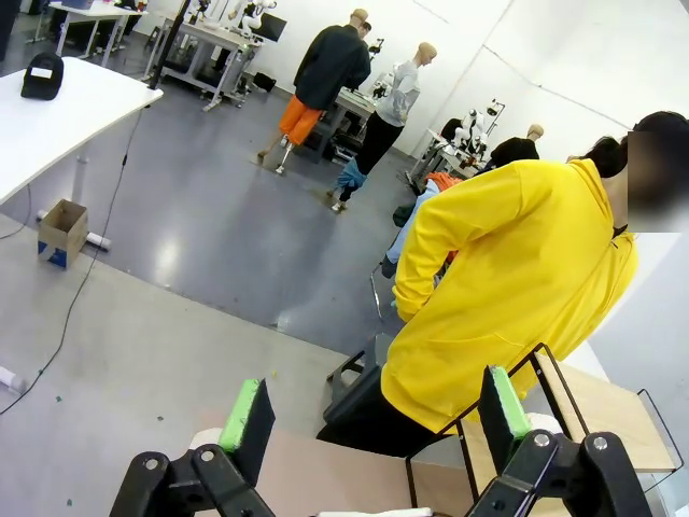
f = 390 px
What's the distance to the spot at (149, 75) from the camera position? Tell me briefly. It's 3.32 m away.
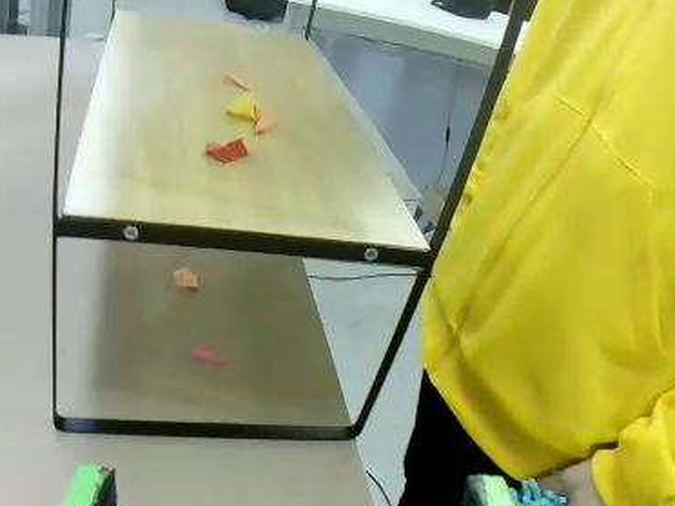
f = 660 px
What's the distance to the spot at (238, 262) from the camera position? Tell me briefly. It's 0.57 m away.
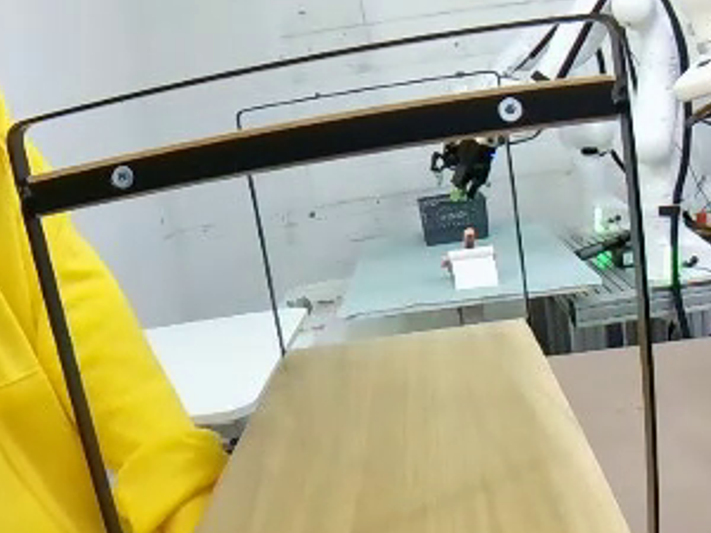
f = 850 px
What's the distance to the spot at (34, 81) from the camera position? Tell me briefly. It's 2.41 m away.
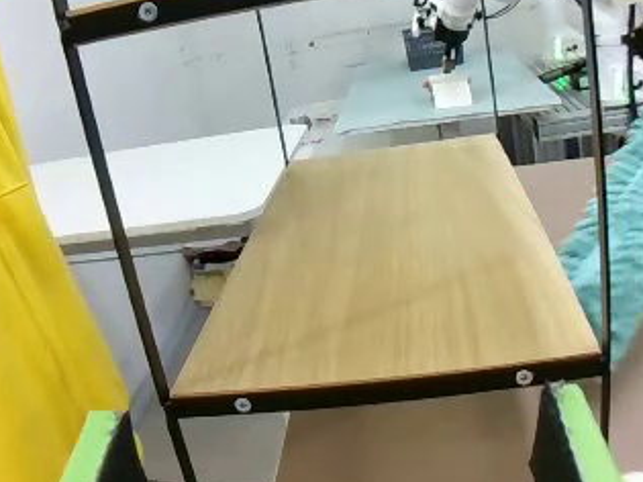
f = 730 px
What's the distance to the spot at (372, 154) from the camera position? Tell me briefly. It's 0.66 m away.
